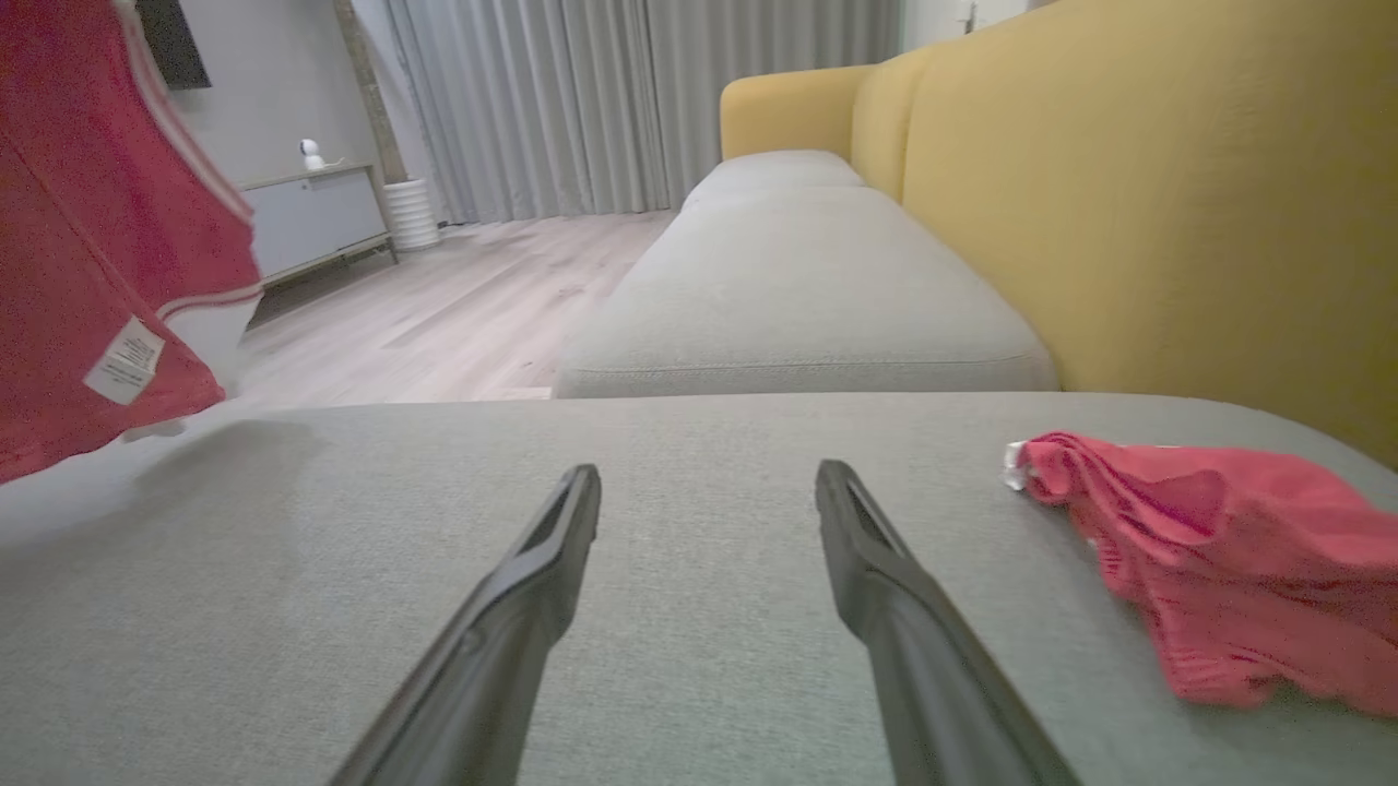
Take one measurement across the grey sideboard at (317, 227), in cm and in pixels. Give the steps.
Physical span ≈ 35.1 cm
Endpoints: (305, 176), (326, 259)
Span in pixels = √((326 − 305)² + (259 − 176)²) = 86 px
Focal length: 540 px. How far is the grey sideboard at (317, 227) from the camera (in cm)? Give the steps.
Depth = focal length × physical span ÷ span in pixels = 540 × 35.1 ÷ 86 = 220.4 cm
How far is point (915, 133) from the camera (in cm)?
127.3
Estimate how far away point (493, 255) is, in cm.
277.8
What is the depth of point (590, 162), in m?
3.494
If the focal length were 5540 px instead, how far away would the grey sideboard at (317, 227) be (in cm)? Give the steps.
Depth = focal length × physical span ÷ span in pixels = 5540 × 35.1 ÷ 86 = 2261.1 cm
